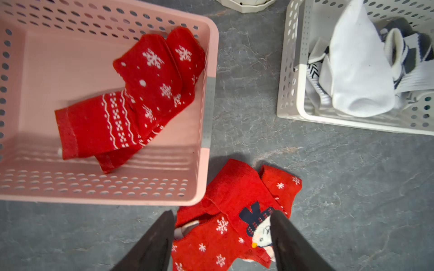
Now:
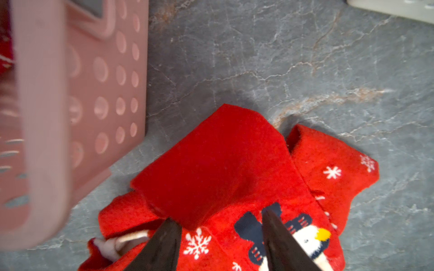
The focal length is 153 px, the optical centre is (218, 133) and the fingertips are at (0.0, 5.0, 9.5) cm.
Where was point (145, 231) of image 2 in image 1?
[197, 220]
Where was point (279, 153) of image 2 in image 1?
[255, 178]
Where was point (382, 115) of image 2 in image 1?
[300, 158]
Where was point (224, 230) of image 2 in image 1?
[234, 217]
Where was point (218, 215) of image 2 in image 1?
[231, 209]
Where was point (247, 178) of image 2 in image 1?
[242, 190]
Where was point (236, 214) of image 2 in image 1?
[240, 208]
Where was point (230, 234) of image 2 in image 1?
[237, 219]
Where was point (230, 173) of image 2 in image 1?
[235, 189]
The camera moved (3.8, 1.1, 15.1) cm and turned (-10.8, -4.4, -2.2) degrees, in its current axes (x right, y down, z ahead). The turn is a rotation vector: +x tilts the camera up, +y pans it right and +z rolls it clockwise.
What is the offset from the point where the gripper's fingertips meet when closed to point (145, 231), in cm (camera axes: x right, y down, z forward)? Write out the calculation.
Match in image 1: (197, 220)
Lens distortion: small
Corrected for the turn = (197, 220) rotated by (10.8, 4.4, 2.2) degrees = (208, 184)
Shift in x = 208 - 145 = 63 px
Pixels from centre = 208 - 218 = -10 px
Depth = (focal length * move right - pixels from centre * move ahead) / shift = (153 * 3.8 - (-10) * 15.1) / 63 = (581.4 - (-151)) / 63 = 732.4 / 63 = 11.6 cm
Right of the camera ~ -5.6 cm
Down from the camera ~ 7.0 cm
Offset = (right, down, depth) - fingertips = (-5.6, 7.0, 11.6) - (0.0, 5.0, 9.5) = (-5.6, 2.0, 2.1) cm
Would closing now pinch that exact spot? no
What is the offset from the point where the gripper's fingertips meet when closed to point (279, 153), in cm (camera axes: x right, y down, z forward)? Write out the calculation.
Match in image 1: (255, 178)
Lens distortion: small, but non-square pixels can throw off triangulation
Depth ~ 10.1 cm
Right of the camera = (x - centre x) * depth / focal length = (279 - 218) * 10.1 / 153 = 4.0 cm
Down from the camera = (y - centre y) * depth / focal length = (153 - 133) * 10.1 / 153 = 1.3 cm
Offset = (right, down, depth) - fingertips = (4.0, 1.3, 10.1) - (0.0, 5.0, 9.5) = (4.0, -3.7, 0.6) cm
Would closing now pinch that exact spot? no
